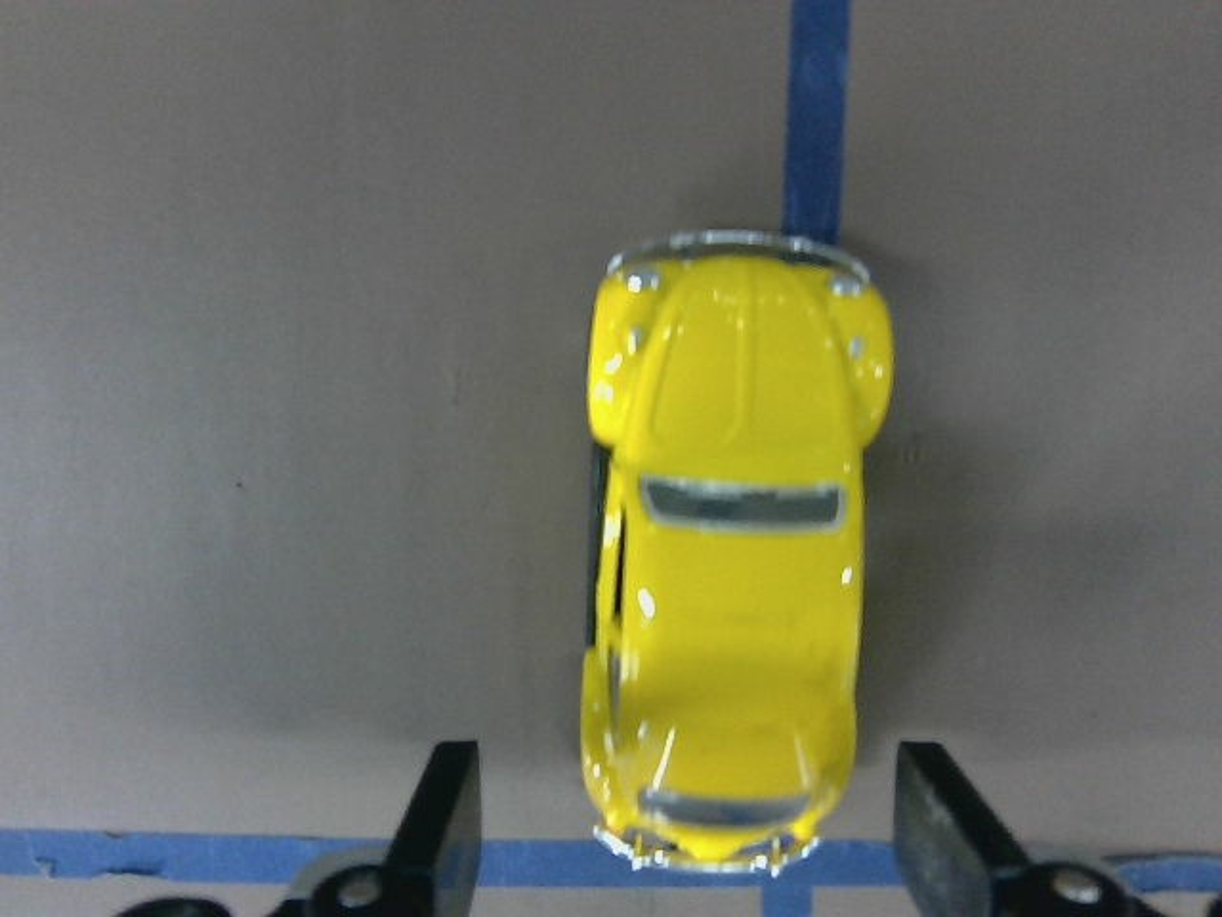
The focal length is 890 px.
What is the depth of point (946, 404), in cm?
16.0
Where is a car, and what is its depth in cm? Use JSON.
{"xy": [739, 386], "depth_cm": 13.0}
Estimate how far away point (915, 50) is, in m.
0.151
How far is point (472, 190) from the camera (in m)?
0.155
